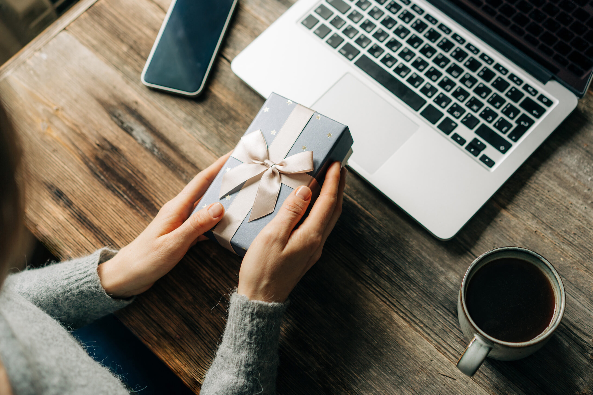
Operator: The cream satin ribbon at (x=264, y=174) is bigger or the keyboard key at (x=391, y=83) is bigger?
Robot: cream satin ribbon
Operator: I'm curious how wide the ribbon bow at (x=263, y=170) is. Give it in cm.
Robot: 9.2
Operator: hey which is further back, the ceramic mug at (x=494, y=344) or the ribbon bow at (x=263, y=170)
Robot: ribbon bow
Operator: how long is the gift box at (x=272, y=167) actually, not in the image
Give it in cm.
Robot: 15.8
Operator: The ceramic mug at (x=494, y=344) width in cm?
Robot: 8.6
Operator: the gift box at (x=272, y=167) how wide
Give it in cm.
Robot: 9.2
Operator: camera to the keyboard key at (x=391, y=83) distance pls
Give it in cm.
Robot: 50.3
